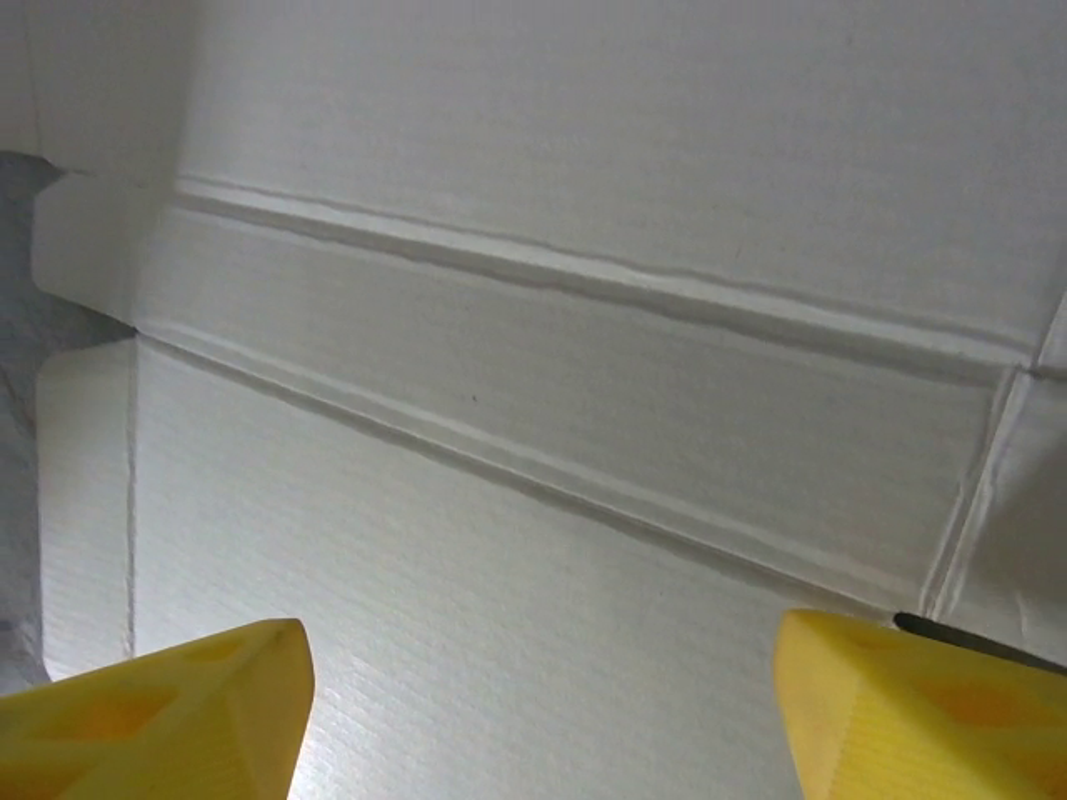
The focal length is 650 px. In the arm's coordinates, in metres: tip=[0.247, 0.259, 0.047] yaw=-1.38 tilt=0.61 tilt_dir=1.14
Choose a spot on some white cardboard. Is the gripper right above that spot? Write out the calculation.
White cardboard: at (84, 387)
Where the gripper would land: (625, 576)
Gap right in the picture ~ -0.176 m
Gap up in the picture ~ 0.032 m
Picture right, in the arm's axes = (cos(yaw), sin(yaw)) = (cos(-1.38), sin(-1.38)) = (0.190, -0.982)
Picture up, in the arm's axes = (-sin(yaw), cos(yaw)) = (0.982, 0.190)
Move = gap right * picture right + gap up * picture up = -0.176 * (0.190, -0.982) + 0.032 * (0.982, 0.190) = (-0.002, 0.179) m
New position = tip + move = (0.247, 0.259) + (-0.002, 0.179) = (0.245, 0.438) m
Distance to move = sqrt((-0.002)**2 + 0.179**2) = 0.179 m
Lined up (within 0.02 m)? 0.179 >= 0.02, so no
